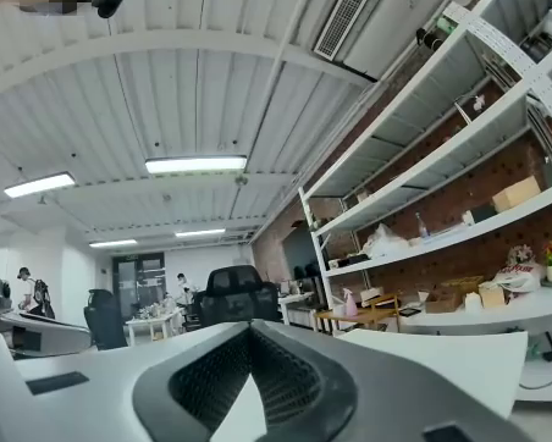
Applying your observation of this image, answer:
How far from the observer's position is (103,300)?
1.04 metres

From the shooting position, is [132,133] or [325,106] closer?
[132,133]

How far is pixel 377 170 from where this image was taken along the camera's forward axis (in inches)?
73.10

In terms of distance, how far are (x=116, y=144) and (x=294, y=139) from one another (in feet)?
8.21

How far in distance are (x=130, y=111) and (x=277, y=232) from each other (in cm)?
374.7

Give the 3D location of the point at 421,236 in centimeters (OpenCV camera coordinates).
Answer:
(111.5, 10.6, 124.2)

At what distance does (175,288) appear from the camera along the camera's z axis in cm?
427.2

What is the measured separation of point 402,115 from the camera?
1.12 meters

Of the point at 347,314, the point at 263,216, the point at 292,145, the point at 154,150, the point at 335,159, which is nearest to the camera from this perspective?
the point at 347,314

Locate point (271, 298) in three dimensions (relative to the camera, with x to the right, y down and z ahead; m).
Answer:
(-0.020, 0.490, 1.112)

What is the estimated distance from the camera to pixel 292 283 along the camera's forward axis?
334.0cm

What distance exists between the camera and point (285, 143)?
2.74m

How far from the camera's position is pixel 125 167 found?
215.1 cm

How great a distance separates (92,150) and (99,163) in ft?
0.87

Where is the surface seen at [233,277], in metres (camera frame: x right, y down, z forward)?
(-0.266, 0.366, 1.126)

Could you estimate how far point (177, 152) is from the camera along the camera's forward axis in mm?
2254

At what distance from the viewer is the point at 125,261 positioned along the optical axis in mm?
4151

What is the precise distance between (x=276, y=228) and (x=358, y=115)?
123.10 inches

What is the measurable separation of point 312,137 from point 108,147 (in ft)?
9.50

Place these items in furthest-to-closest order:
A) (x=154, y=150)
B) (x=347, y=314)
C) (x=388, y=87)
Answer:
1. (x=154, y=150)
2. (x=388, y=87)
3. (x=347, y=314)

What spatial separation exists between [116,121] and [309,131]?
2533 millimetres

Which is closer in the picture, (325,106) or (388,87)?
(388,87)

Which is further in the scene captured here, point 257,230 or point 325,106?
point 257,230
